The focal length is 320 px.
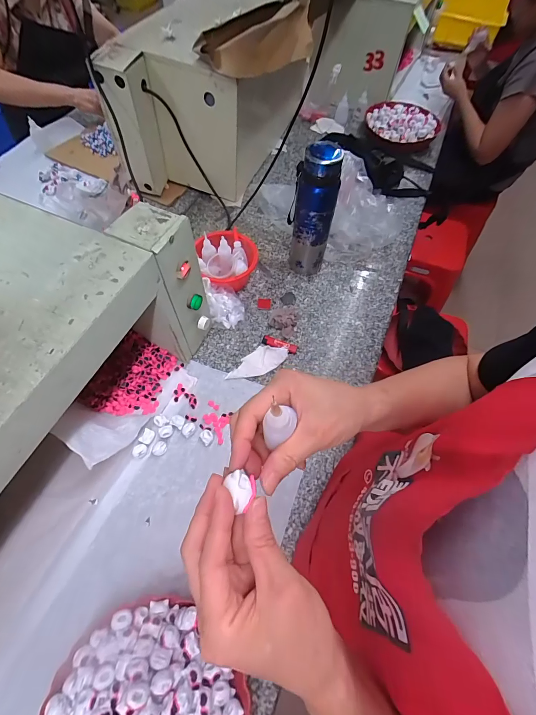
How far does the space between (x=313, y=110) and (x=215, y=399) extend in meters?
1.049

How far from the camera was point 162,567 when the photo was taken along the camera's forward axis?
49.4 centimetres

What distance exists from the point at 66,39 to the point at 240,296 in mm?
1175

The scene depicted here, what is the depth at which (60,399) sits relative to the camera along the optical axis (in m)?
0.361

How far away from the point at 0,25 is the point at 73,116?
25.2 centimetres

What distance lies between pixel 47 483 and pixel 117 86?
2.567 feet

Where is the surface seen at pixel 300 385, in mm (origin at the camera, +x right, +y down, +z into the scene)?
(24, 21, 241)

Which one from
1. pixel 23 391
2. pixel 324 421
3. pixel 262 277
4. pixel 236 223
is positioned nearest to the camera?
pixel 324 421

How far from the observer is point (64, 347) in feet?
1.153

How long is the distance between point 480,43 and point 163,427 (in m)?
1.550

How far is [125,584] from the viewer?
48.6 centimetres

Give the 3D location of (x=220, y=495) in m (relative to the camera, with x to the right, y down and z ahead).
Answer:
(-0.030, 0.086, 0.201)

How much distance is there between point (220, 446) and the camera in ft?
1.938

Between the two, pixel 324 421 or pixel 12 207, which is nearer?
pixel 324 421

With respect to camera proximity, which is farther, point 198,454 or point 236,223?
point 236,223

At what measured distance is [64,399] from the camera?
1.193 feet

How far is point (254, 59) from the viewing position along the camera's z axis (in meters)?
0.630

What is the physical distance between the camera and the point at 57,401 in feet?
1.176

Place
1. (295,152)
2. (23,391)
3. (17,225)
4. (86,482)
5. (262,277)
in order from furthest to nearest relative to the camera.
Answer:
(295,152), (262,277), (86,482), (17,225), (23,391)

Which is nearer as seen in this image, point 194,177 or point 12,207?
point 12,207

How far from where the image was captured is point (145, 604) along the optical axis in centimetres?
45.7

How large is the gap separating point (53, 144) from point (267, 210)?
80.5 centimetres

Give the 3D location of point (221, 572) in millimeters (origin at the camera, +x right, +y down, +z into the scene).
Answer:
(-26, 123, 186)
